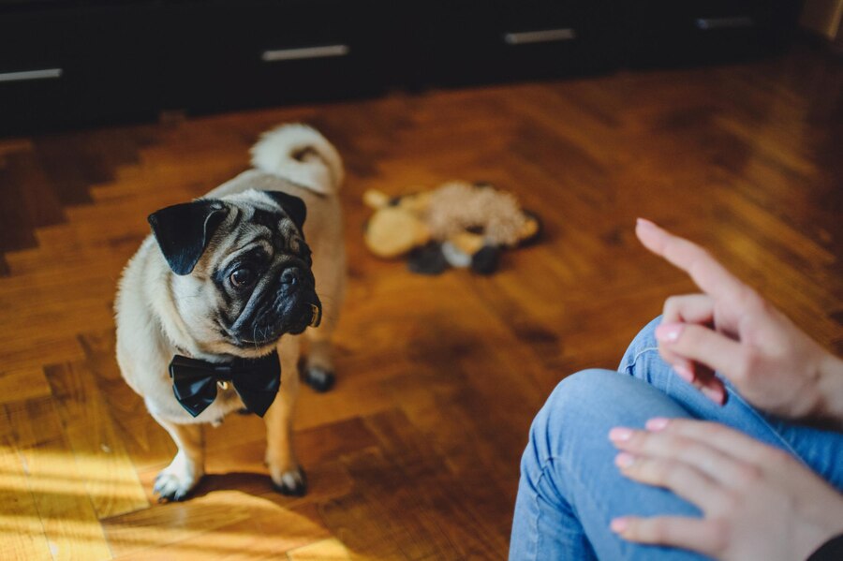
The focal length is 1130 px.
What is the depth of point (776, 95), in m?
2.247
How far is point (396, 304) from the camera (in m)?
1.561
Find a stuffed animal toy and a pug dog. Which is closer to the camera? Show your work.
Stuffed animal toy: at (448, 227), depth: about 165.8 cm
Pug dog: at (239, 304), depth: about 107.9 cm
Comparison: 107.9 < 165.8
Closer: pug dog
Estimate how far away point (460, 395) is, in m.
1.418
